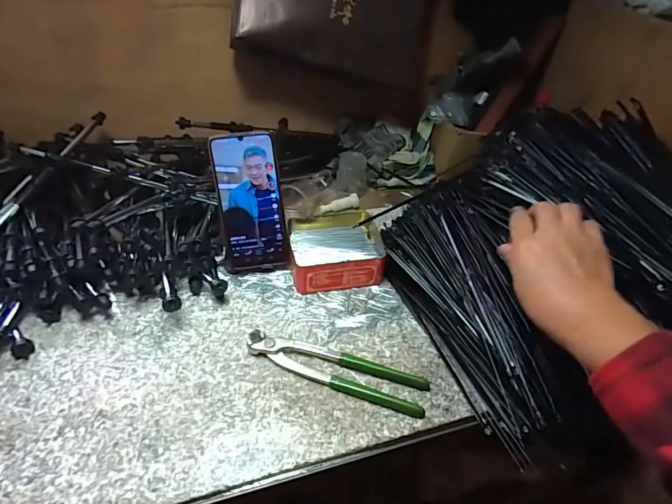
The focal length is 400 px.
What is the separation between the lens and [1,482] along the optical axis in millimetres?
348

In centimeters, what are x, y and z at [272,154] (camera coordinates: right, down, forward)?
(-7.7, -11.8, 48.6)

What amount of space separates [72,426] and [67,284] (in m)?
0.168

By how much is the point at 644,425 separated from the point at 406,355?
23.1cm

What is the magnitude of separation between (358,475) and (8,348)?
73.4 centimetres

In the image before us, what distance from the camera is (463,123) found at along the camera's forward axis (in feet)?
2.374

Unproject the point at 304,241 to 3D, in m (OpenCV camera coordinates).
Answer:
(-0.044, -0.014, 0.561)

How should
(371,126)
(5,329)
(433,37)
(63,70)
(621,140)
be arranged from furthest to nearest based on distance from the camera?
(371,126) → (433,37) → (63,70) → (621,140) → (5,329)

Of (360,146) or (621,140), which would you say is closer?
(621,140)

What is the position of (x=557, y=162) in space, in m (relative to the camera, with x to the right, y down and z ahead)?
(0.293, -0.118, 0.529)

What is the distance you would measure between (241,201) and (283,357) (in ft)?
0.647

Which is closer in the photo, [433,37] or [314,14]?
[314,14]

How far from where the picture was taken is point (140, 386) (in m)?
0.418

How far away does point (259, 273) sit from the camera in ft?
1.773

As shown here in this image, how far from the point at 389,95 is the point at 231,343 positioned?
57.7 cm

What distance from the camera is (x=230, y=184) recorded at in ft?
1.613

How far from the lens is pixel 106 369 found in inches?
16.95

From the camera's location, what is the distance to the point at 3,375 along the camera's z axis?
42.0 centimetres

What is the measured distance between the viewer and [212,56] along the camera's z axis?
0.681m

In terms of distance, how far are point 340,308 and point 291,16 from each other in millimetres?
418

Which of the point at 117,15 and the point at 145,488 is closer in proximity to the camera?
the point at 145,488

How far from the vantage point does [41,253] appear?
0.483 m

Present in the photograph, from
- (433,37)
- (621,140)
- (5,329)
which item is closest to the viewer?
(5,329)
